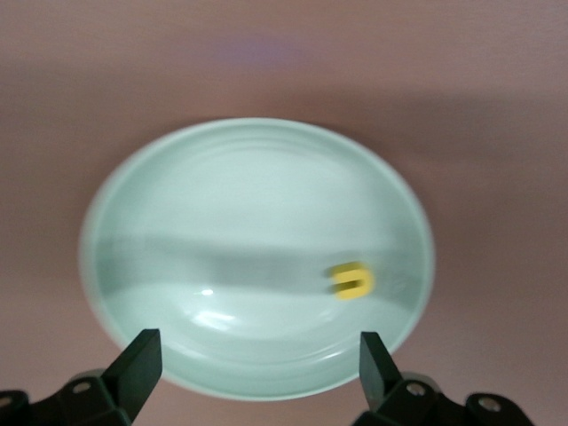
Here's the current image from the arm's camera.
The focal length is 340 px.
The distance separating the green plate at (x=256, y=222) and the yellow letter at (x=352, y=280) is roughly 3 inches.
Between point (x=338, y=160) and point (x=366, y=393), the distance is 4 inches.
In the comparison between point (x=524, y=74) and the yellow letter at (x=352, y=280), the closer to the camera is point (x=524, y=74).
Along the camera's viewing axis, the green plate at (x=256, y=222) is 8 inches out.
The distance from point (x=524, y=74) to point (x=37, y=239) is 12 inches.
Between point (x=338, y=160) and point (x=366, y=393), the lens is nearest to point (x=366, y=393).
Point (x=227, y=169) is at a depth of 7 inches.
